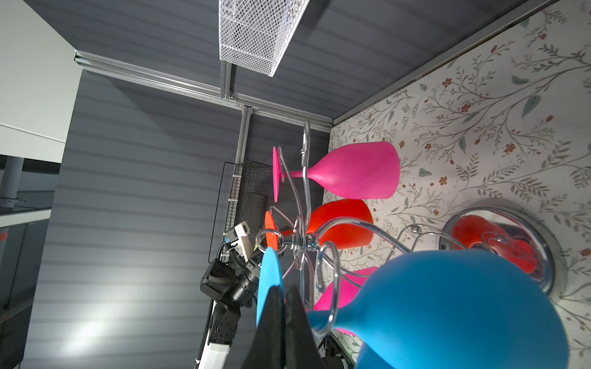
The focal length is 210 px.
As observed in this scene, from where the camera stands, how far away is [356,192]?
292 millimetres

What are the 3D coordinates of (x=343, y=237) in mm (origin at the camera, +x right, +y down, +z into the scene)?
(98, 89, 343)

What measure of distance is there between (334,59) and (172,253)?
804 mm

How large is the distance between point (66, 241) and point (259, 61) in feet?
2.71

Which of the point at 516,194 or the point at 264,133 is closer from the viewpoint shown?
the point at 516,194

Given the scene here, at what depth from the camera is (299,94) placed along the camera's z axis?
0.76 m

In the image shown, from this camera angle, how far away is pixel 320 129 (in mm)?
952

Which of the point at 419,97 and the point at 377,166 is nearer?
the point at 377,166

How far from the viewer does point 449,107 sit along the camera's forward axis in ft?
1.37

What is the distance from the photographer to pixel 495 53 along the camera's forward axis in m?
0.35

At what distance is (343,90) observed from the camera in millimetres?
688

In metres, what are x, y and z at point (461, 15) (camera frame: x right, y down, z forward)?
(0.330, -0.286, 0.384)

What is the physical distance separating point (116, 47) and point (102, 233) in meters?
0.56

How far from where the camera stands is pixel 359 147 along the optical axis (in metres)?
0.29

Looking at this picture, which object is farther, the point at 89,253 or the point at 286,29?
the point at 89,253

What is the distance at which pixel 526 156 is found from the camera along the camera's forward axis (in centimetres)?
30.0

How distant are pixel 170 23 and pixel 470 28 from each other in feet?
2.17
